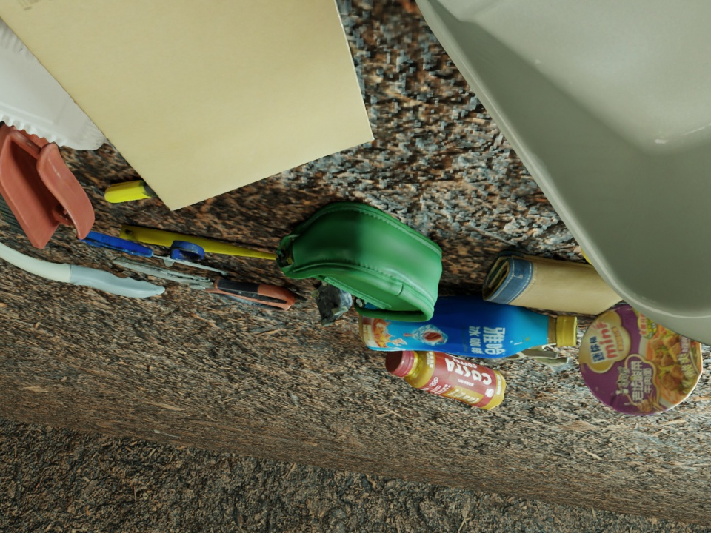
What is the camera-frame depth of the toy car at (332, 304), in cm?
73.3
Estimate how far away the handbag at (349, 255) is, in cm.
61.0
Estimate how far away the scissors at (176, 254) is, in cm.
68.4
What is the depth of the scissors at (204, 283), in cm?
73.5
